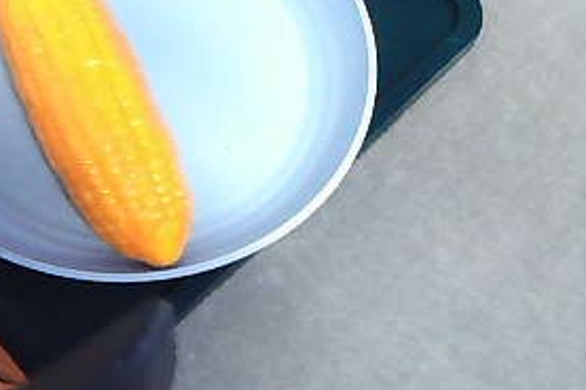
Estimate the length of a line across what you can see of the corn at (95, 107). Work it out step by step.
Physical size ≈ 4.5 cm
Edges: (37, 134), (145, 85)
Apparent size = √((145 − 37)² + (134 − 85)²) = 119 px
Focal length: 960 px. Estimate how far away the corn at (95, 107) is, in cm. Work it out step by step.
Depth = focal length × physical size ÷ apparent size = 960 × 4.5 ÷ 119 = 36.3 cm
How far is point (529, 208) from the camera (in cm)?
44.8
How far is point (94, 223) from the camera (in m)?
0.369
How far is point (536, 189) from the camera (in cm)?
45.4
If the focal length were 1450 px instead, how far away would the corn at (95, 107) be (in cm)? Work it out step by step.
Depth = focal length × physical size ÷ apparent size = 1450 × 4.5 ÷ 119 = 54.8 cm
